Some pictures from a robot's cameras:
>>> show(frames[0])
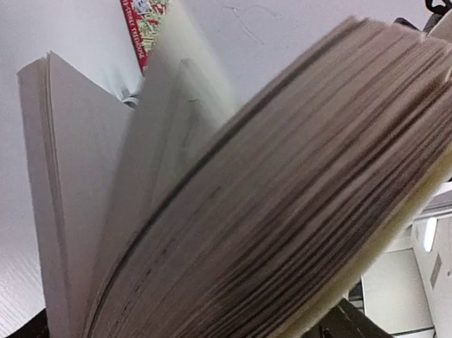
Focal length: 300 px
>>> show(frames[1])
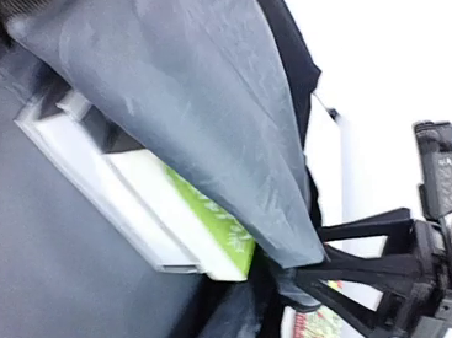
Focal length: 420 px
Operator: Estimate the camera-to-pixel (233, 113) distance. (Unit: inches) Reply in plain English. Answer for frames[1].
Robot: That's 7.6 inches.
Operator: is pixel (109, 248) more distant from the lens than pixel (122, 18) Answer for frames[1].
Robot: yep
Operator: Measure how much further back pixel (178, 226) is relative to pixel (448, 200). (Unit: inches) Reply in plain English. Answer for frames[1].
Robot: by 1.3 inches
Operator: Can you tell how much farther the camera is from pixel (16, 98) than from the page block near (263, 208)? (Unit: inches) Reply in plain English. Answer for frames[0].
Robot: The gap is 5.6 inches.
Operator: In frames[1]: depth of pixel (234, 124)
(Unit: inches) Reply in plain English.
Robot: Maybe 7.6 inches.
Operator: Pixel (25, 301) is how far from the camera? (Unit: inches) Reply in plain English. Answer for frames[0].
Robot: I'd estimate 7.2 inches.
